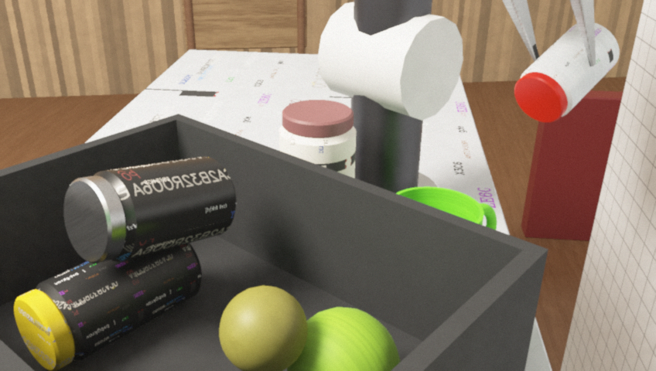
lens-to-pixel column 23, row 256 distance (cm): 57
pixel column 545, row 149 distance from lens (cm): 219
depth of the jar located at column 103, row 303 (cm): 49
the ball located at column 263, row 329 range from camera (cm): 39
